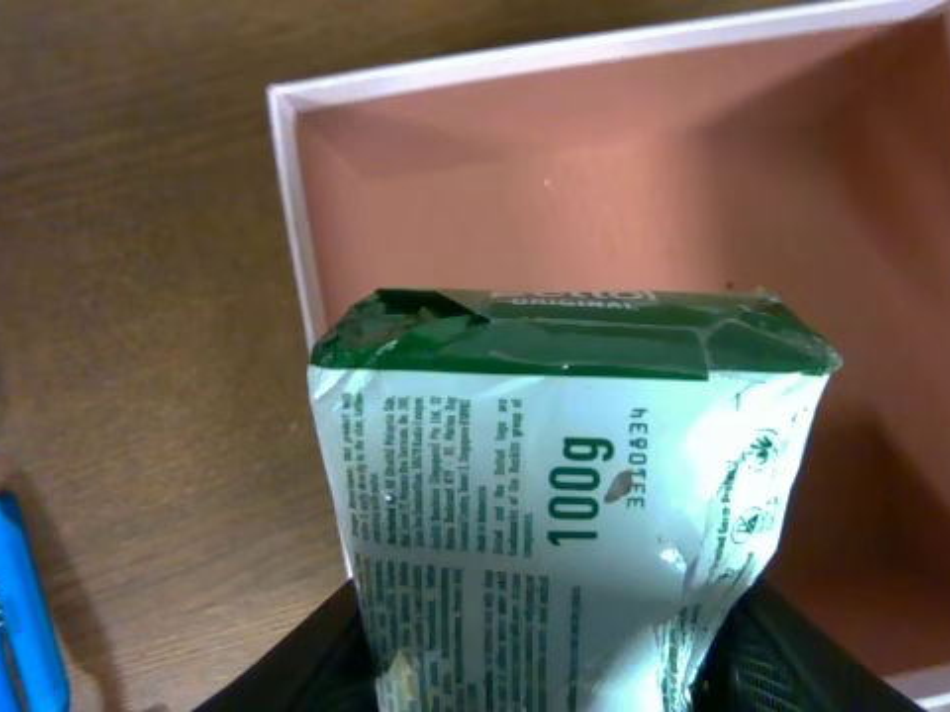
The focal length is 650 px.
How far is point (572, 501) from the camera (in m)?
0.07
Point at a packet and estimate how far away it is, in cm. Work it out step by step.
Location: (563, 428)
Opposite edges: (333, 500), (786, 500)
Size in the image = 786 - 333 = 453 px
Real size ≈ 4.7 cm
Distance from the camera = focal length · real size / size in the image = 650 · 4.7 / 453 = 6.7 cm
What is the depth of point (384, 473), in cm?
6.4
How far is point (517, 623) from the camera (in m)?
0.07
